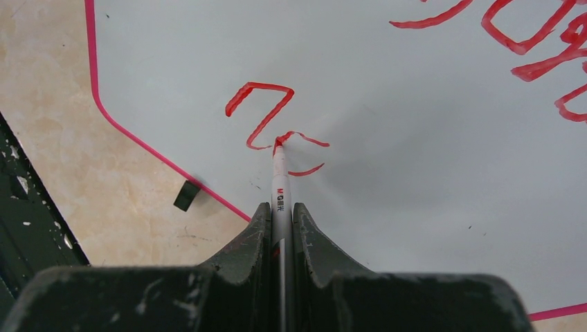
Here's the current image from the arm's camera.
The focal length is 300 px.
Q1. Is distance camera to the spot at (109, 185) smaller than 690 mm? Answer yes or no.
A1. Yes

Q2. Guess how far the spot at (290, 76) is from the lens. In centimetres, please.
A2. 15.8 cm

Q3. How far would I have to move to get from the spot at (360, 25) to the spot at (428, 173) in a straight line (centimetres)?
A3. 8.4 cm

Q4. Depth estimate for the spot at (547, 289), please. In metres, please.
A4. 0.176 m

